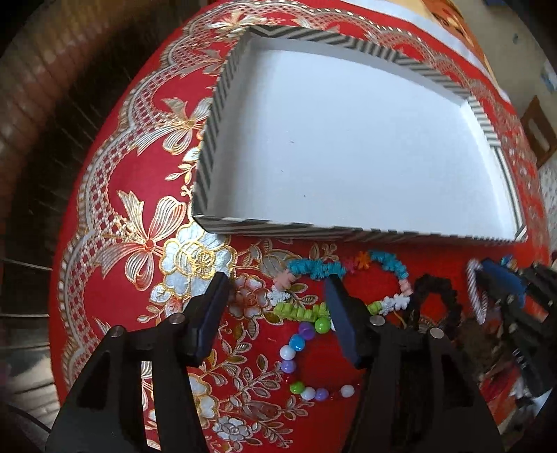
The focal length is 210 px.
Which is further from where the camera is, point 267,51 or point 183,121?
point 267,51

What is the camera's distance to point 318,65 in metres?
0.184

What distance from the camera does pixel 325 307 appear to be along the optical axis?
12.5 cm

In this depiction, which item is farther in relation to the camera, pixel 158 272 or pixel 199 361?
pixel 158 272

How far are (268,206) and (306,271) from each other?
0.049m

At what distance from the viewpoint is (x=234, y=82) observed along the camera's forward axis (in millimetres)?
148

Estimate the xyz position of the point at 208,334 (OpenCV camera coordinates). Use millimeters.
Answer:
(-28, 44, 78)

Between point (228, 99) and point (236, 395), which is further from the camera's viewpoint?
point (228, 99)

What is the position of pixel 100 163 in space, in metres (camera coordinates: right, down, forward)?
(-0.165, -0.060, 0.145)

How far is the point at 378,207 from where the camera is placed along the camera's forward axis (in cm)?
14.4

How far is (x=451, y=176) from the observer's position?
0.159m

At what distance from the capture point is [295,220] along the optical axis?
0.452 ft

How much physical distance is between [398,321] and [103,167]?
273 millimetres

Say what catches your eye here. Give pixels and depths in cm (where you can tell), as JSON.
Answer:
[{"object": "teal-green-white chip bracelet", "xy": [313, 270]}, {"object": "black scrunchie", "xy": [449, 296], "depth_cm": 12.2}, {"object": "round-bead bracelet", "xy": [296, 343]}]

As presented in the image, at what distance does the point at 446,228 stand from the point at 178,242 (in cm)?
21.4

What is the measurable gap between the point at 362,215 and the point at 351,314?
0.263ft

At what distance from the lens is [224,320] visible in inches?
4.82

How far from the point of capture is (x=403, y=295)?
0.123 m
